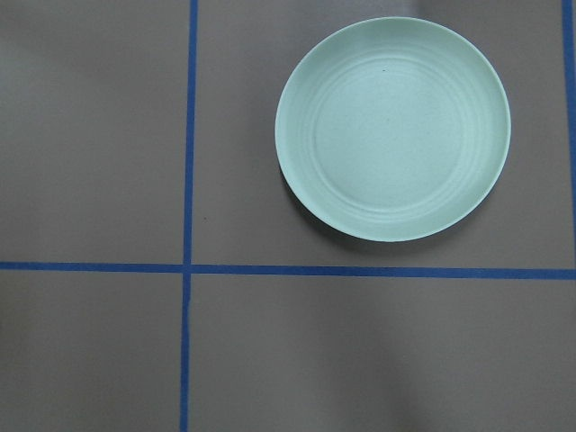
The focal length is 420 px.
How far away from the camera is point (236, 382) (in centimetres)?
45.9

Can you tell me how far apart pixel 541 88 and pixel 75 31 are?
551mm

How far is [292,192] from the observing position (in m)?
0.46

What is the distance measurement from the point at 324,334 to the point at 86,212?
0.32 meters

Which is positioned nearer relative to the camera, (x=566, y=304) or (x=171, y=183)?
(x=566, y=304)

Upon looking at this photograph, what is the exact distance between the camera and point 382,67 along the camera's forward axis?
445mm

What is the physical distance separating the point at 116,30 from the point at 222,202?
0.857 ft

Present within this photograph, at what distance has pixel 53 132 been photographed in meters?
0.53

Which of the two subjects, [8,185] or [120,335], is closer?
[120,335]

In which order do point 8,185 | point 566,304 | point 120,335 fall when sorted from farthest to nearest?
point 8,185 → point 120,335 → point 566,304

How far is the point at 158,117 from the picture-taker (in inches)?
19.64

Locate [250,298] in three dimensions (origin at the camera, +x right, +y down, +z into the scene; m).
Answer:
(-0.042, 0.093, 0.462)

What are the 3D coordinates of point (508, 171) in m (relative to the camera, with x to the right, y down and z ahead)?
(0.223, -0.043, 0.419)

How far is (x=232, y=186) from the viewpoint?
475 millimetres

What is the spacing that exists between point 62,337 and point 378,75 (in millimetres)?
481

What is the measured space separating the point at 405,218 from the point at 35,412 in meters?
0.50

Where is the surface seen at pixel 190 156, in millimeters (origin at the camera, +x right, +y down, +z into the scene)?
(-115, -69, 488)

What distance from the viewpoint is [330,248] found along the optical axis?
449mm

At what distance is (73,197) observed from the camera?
1.688 ft

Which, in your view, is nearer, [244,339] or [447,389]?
[447,389]

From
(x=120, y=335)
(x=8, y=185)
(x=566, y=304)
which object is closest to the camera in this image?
(x=566, y=304)

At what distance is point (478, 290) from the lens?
418 millimetres

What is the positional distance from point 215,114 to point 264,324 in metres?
0.25
